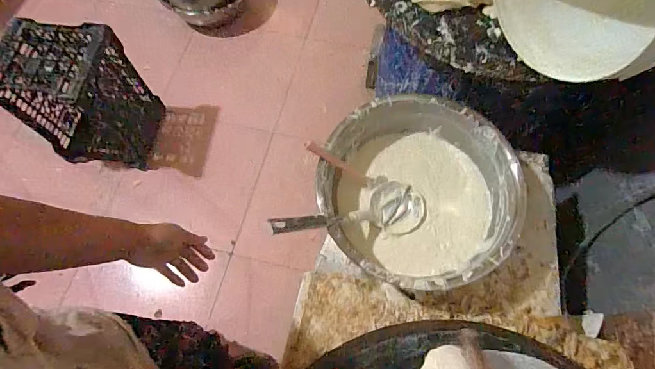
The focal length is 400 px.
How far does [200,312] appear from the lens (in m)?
1.381

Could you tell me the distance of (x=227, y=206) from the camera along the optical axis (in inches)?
60.47

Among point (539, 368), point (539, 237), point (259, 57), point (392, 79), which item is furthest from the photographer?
point (259, 57)

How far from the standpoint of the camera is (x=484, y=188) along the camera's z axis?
0.838 metres

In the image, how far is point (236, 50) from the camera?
188.1cm

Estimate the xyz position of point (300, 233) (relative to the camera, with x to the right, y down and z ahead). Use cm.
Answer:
(-9.9, 17.9, 145.5)

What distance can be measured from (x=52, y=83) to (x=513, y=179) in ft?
4.717

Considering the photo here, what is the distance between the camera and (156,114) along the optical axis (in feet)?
5.311

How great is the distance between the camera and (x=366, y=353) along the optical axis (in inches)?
19.23

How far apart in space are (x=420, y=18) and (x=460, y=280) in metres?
0.518

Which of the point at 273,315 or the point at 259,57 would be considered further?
the point at 259,57

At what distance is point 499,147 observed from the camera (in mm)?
794

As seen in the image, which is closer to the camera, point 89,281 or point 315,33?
point 89,281

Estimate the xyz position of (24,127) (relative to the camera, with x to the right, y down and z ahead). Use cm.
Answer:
(-100.6, -18.8, 134.2)

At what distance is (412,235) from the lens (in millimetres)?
806

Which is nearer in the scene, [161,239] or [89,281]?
[161,239]

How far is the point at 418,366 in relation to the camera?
0.469 meters

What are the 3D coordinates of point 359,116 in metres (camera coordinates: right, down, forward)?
(0.069, -0.144, 0.846)

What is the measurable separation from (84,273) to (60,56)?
707mm

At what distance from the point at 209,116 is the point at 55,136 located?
0.539m

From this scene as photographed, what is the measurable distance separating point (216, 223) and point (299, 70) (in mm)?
780

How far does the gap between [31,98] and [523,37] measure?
1.480m

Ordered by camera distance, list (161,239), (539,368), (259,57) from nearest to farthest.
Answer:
1. (539,368)
2. (161,239)
3. (259,57)
